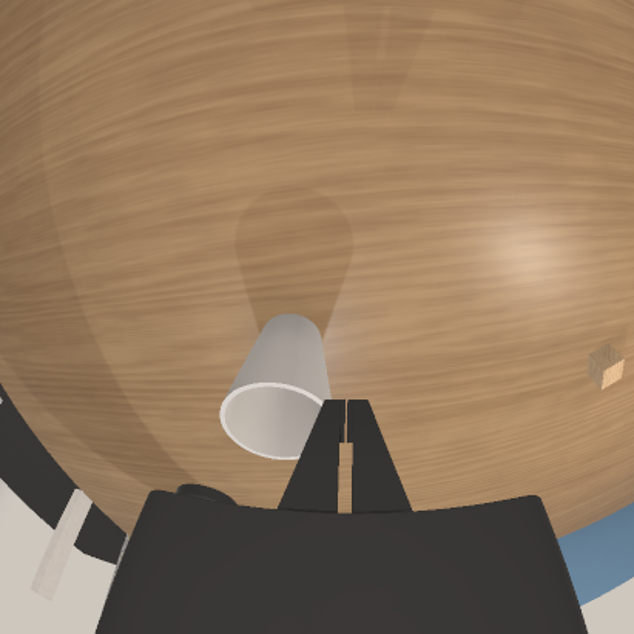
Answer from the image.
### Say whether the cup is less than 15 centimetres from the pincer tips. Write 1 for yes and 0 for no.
1

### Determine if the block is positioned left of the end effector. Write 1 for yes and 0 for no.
0

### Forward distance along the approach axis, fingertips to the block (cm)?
Still 10.9 centimetres.

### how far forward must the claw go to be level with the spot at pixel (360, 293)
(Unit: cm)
About 12.2 centimetres.

